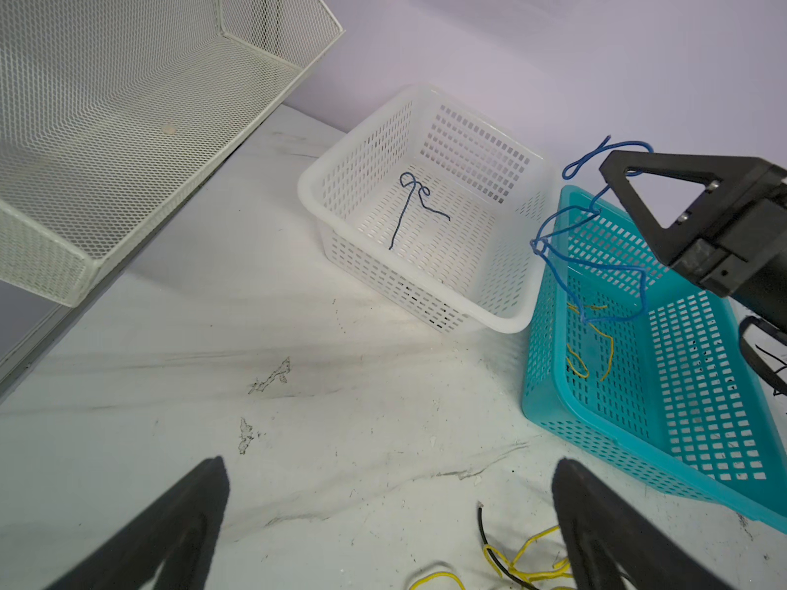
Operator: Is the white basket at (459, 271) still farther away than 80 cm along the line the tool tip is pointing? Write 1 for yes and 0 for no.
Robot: 0
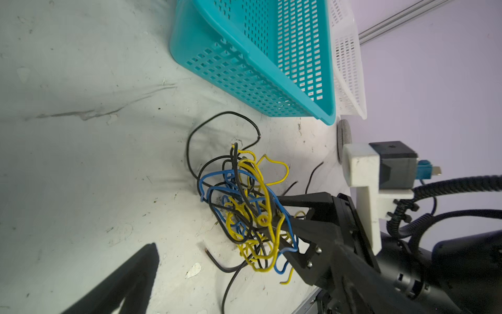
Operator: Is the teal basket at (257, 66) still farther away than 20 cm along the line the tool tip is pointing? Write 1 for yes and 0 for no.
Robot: 0
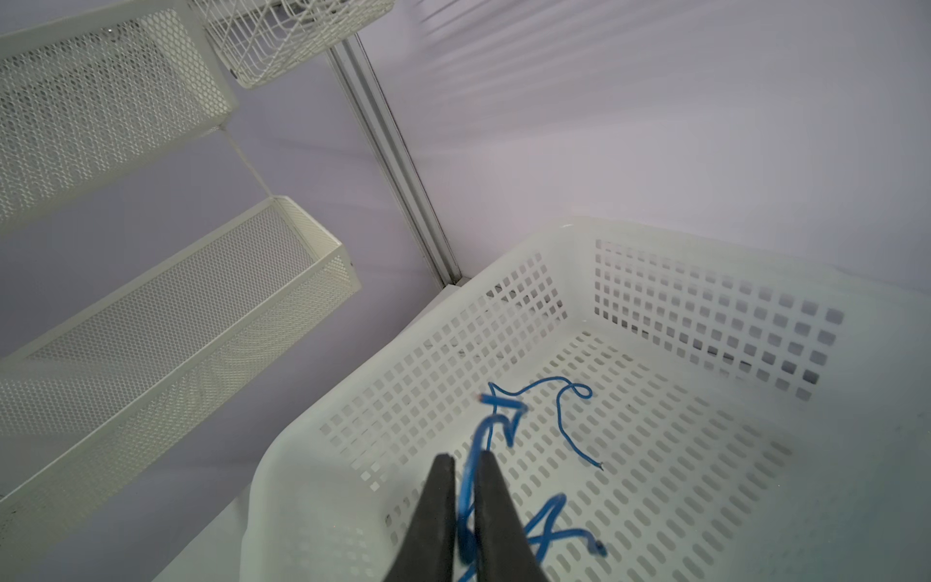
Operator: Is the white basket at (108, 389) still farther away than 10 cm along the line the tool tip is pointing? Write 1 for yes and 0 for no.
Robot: 1
